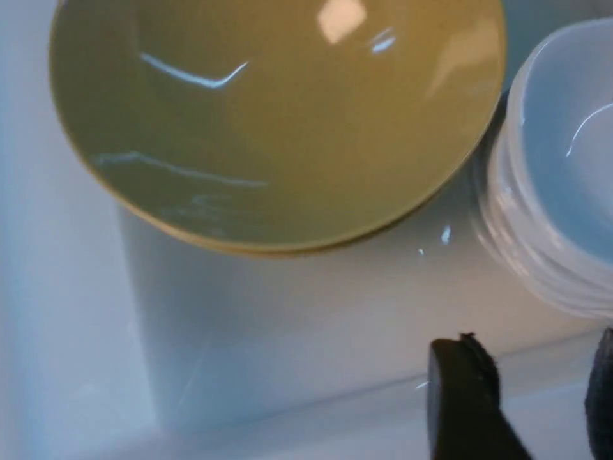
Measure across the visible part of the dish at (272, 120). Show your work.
True span ≈ 20.4 cm
Edge pixels: (64, 127), (485, 127)
Span in the image = 485 − 64 = 421 px
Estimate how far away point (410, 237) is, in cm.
35.7
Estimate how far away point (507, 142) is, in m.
0.258
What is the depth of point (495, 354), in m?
0.333
